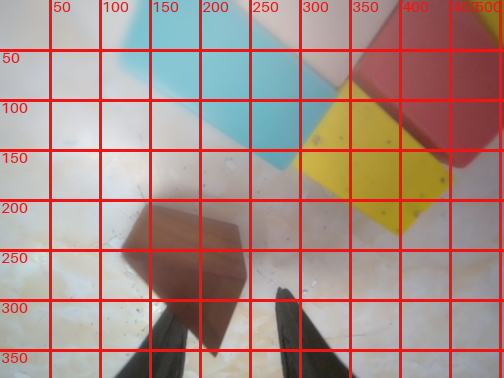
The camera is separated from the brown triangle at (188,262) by 2.9 in.
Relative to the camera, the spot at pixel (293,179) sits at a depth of 3.8 in.
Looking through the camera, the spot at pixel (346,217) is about 4.4 in away.
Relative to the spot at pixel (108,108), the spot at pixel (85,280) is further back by 1.0 in.
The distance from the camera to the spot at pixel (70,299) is 4.0 in.
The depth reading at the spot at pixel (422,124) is 3.2 in.
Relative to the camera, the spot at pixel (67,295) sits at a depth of 3.9 in.
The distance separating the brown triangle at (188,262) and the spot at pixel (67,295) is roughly 3.1 in.
